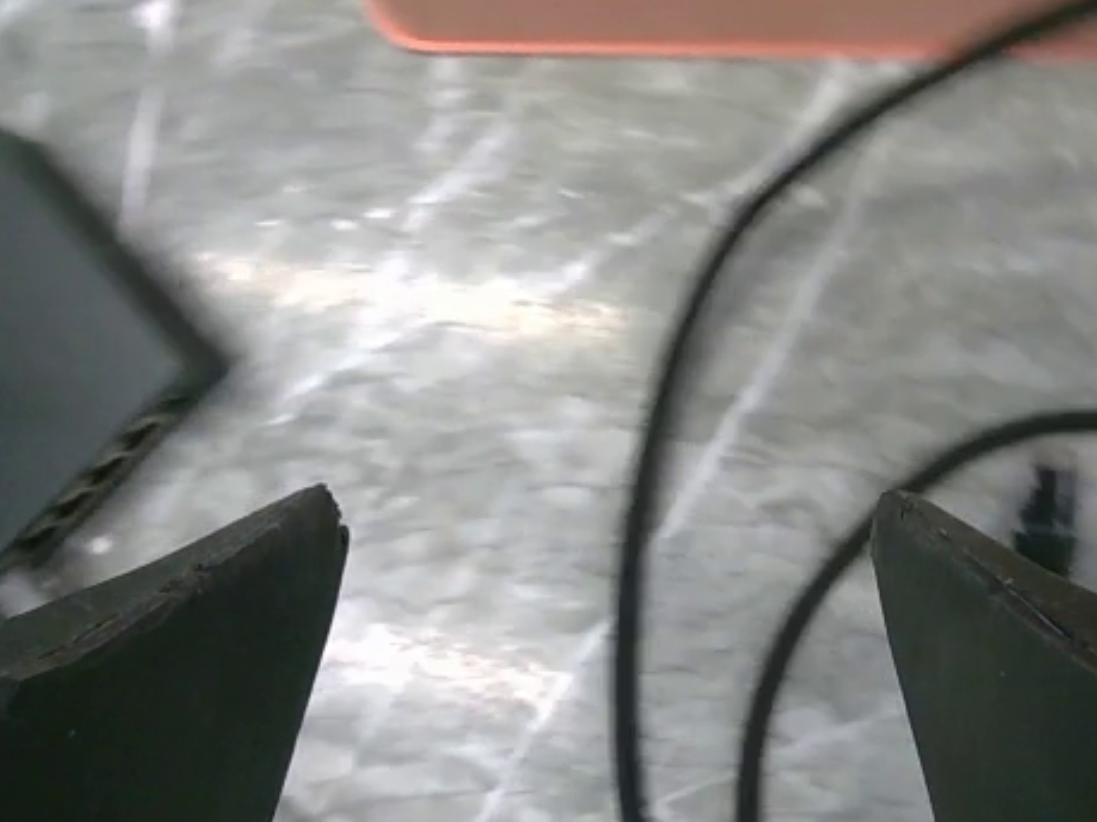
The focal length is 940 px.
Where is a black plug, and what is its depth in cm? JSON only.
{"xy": [1045, 517], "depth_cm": 24.2}
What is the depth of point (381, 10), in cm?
26.6
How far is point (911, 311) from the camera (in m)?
0.249
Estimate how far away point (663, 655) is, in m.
0.255
